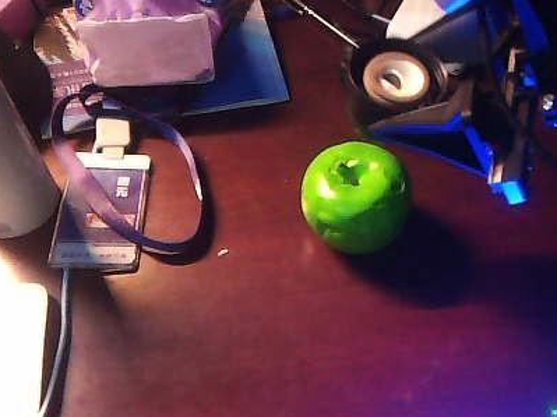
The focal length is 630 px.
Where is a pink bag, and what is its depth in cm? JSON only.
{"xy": [144, 6], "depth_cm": 48.9}
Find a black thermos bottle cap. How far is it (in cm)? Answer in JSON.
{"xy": [392, 77], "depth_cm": 38.8}
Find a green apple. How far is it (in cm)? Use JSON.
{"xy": [355, 197], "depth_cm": 43.6}
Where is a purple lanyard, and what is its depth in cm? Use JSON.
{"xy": [102, 216], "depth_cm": 48.0}
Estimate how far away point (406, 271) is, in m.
0.484
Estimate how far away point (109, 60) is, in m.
0.506
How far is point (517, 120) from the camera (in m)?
0.319
